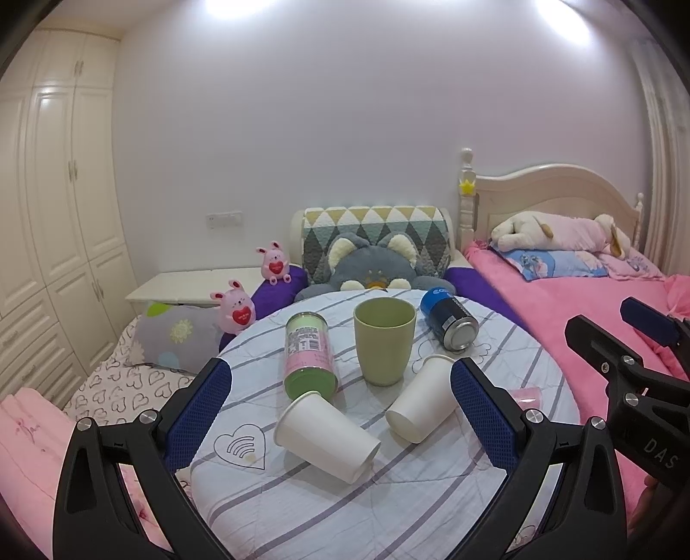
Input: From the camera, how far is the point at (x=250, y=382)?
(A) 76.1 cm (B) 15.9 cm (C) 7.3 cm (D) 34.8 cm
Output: (D)
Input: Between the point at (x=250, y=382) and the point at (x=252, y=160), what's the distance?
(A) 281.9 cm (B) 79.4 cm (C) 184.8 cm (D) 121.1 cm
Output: (D)
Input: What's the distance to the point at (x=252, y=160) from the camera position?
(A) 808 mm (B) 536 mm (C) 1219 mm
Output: (C)
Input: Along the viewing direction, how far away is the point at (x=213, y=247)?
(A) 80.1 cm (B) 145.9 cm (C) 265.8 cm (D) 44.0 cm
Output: (B)
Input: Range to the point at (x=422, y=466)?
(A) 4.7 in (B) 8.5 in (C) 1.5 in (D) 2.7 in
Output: (B)
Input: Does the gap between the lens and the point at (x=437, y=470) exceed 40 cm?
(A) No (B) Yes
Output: (A)
